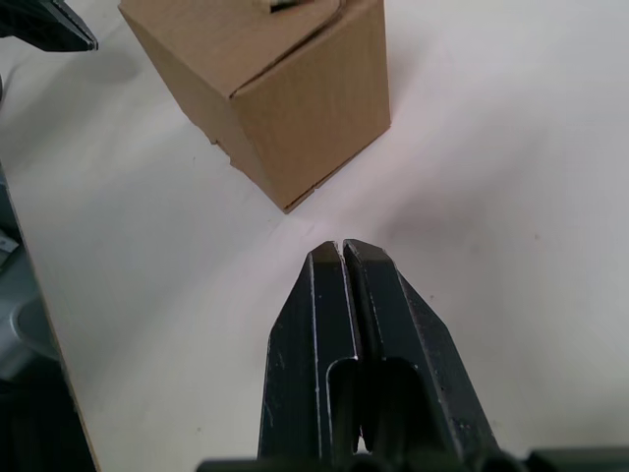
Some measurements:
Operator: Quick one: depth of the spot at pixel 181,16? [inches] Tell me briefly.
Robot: The camera is 5.6 inches from the spot at pixel 181,16.
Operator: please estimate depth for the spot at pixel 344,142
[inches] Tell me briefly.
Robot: It's roughly 6.1 inches from the lens.
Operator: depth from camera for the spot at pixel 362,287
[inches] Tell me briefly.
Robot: Around 2.9 inches.
